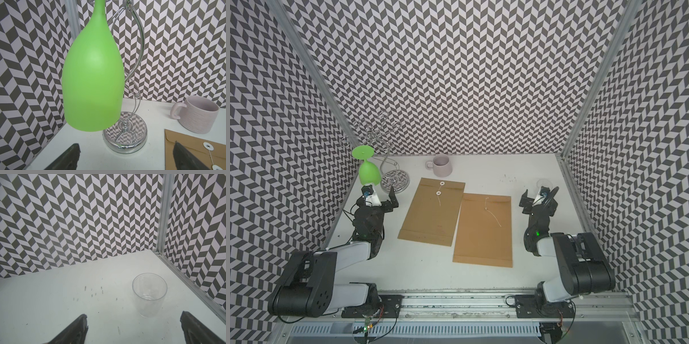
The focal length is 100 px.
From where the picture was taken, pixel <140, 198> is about 39.4 cm away.
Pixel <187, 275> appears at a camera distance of 35.5 cm.
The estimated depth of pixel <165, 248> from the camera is 48.0 cm.
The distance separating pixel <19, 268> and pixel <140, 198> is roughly 59.9 cm.
